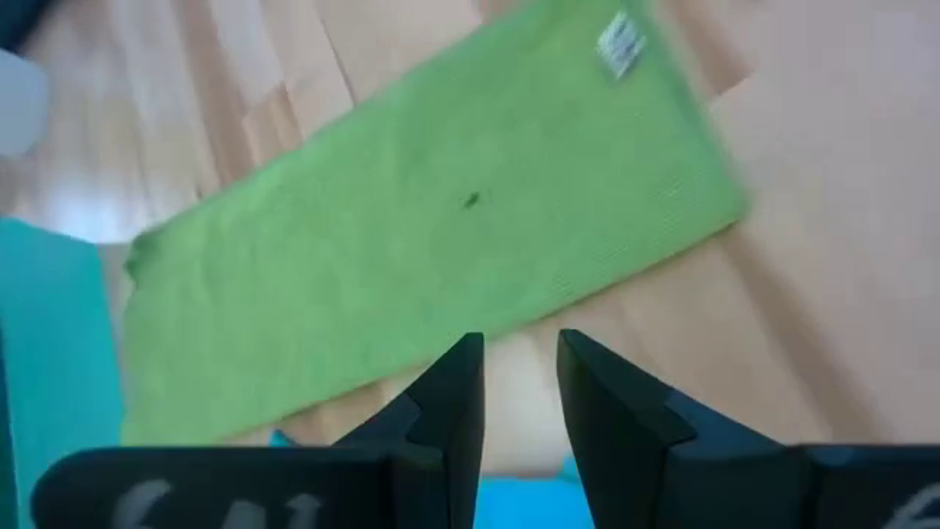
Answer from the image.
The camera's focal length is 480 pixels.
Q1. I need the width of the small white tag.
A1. ~0.8 inches

